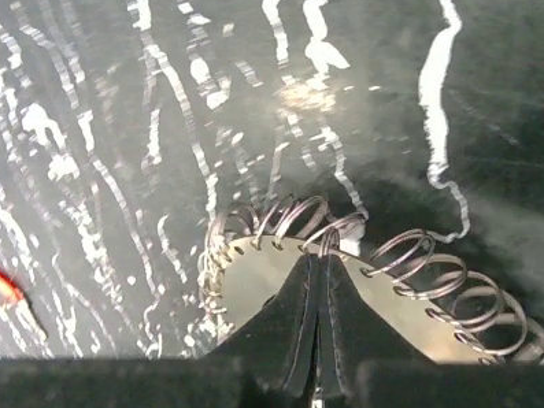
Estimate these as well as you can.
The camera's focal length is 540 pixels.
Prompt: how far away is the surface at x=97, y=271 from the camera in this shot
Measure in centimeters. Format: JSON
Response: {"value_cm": 34.7}

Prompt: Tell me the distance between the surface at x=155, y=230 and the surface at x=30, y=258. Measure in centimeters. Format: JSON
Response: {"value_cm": 17.3}

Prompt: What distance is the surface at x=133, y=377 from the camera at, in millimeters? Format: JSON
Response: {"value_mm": 34}

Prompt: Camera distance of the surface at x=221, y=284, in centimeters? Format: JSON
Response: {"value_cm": 21.0}

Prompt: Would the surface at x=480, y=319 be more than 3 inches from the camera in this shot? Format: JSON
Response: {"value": true}

